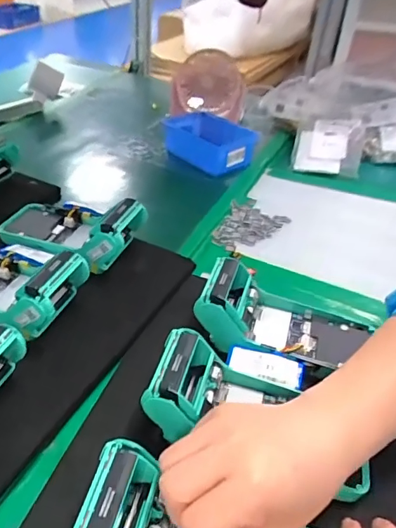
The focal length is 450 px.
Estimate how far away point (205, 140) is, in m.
0.749
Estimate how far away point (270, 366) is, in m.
0.399
